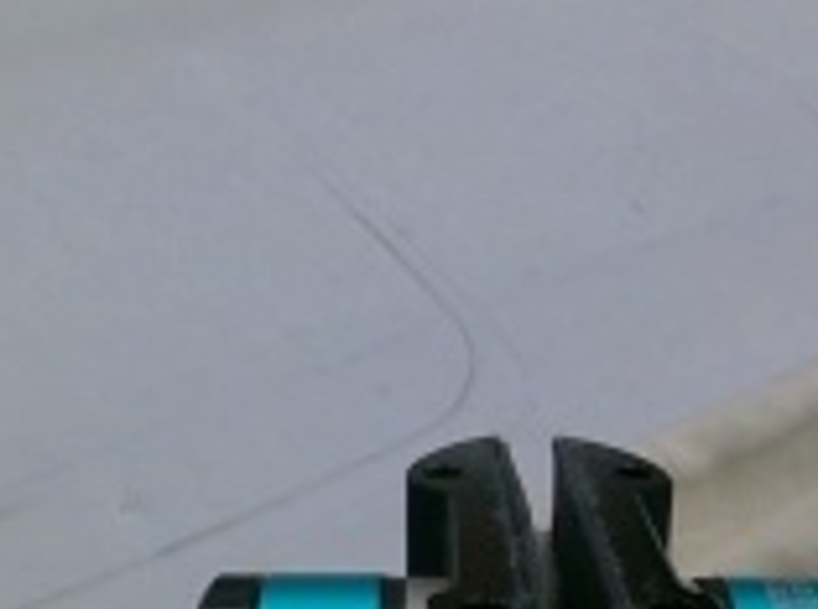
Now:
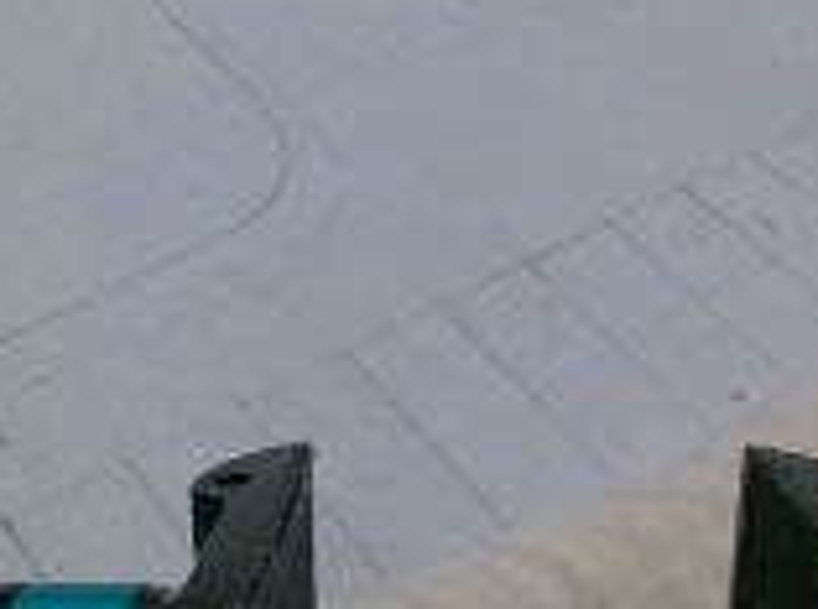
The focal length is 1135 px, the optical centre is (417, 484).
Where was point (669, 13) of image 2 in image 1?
out of view
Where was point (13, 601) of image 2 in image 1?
on the gripper
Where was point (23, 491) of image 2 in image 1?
out of view
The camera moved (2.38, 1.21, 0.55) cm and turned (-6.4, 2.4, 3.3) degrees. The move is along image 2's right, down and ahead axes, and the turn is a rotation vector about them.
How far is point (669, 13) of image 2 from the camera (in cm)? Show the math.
In image 1: out of view, so can't triangulate
Depth by eye ~ 25.3 cm
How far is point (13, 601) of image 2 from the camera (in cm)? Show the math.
In image 1: it moves with the camera, so can't triangulate
Depth by eye ~ 8.1 cm
